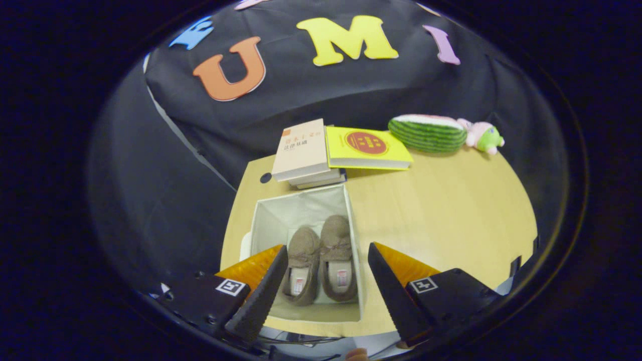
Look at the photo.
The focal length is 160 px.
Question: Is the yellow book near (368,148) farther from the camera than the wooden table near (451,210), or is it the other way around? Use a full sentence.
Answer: Of the yellow book near (368,148) and the wooden table near (451,210), the one farther from the camera is the yellow book.

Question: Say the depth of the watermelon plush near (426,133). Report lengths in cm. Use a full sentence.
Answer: Measured from the camera, the watermelon plush near (426,133) is 42.9 cm away.

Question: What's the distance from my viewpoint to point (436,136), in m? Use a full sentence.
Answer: The distance between the lens and point (436,136) is 0.419 m.

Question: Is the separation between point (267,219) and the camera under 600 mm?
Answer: yes

